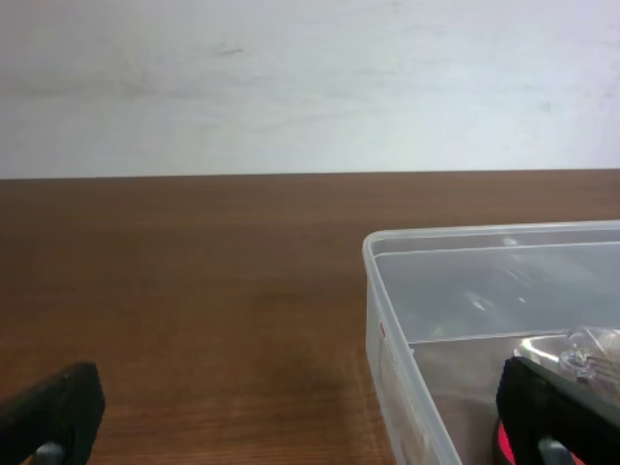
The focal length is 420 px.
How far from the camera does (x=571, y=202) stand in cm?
56.9

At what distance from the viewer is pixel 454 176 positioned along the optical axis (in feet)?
2.089

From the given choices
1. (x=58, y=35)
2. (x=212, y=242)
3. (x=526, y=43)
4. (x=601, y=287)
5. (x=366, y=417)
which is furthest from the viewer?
(x=526, y=43)

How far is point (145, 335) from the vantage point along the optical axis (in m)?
0.339

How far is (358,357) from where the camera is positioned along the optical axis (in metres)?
0.326

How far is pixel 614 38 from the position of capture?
57.3 cm

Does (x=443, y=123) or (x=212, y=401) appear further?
(x=443, y=123)

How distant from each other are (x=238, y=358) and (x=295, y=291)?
0.304 ft

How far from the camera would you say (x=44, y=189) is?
0.572 m

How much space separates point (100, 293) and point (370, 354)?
0.252 metres

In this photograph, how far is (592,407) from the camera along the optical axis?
0.069 m

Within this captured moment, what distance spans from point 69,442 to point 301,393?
0.752 ft

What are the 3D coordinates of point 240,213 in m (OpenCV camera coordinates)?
(-0.086, -0.023, 0.523)

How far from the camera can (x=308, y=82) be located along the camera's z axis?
57.0 centimetres

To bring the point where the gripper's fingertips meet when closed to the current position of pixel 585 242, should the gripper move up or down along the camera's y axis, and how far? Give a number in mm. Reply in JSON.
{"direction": "up", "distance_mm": 27}

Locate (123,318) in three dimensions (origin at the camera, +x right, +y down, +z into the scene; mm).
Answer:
(-160, 74, 356)

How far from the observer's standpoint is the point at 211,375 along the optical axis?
0.307m

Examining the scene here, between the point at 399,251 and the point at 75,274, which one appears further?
the point at 75,274

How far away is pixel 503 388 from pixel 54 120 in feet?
2.115

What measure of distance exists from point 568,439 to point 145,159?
62.0cm

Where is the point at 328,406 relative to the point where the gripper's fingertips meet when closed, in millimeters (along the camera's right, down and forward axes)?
(15, 85, 192)

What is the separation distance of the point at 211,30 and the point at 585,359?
0.526 meters

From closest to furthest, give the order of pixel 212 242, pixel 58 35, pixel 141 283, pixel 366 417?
pixel 366 417, pixel 141 283, pixel 212 242, pixel 58 35

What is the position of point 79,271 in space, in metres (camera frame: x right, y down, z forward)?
(-0.230, 0.039, 0.412)

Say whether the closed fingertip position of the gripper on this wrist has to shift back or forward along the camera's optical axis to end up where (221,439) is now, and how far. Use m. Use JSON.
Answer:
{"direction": "forward", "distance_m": 0.168}

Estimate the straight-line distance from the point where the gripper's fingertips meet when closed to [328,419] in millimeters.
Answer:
204
